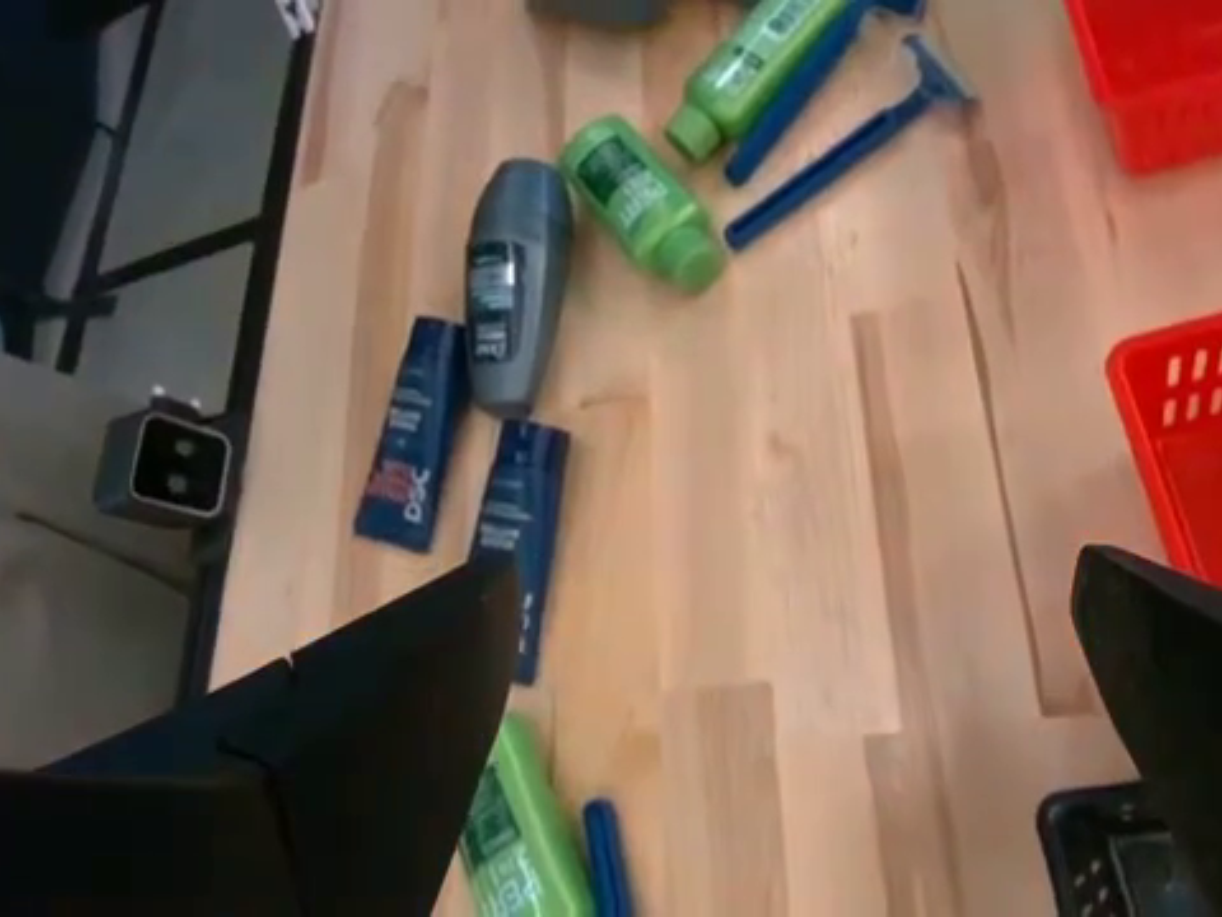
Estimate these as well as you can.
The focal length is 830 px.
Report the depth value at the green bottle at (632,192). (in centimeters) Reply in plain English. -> From the lens, the green bottle at (632,192) is about 35.4 centimeters away.
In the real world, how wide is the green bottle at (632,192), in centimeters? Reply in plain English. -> The green bottle at (632,192) is roughly 3.5 centimeters across.
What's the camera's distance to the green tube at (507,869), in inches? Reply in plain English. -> The green tube at (507,869) is at a depth of 10.9 inches.
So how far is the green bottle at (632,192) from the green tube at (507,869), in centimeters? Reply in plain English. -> A string stretched from the green bottle at (632,192) to the green tube at (507,869) would measure 26.4 centimeters.
